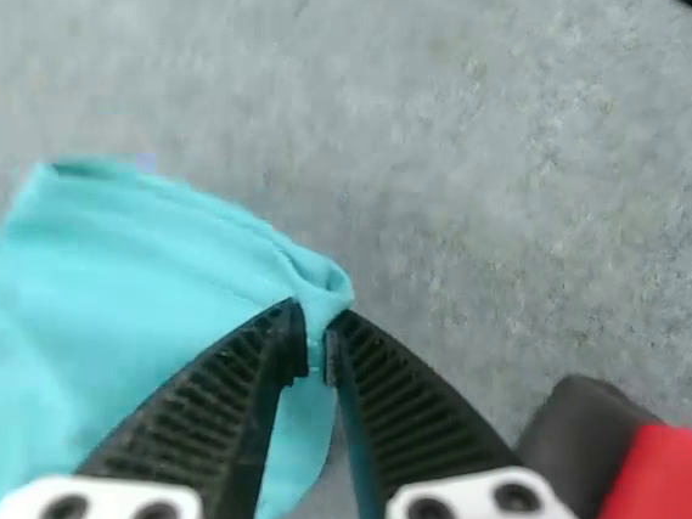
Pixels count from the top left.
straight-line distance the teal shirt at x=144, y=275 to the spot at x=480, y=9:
18.5 cm
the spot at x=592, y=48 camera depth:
25.2 cm
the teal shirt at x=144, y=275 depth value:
18.3 cm
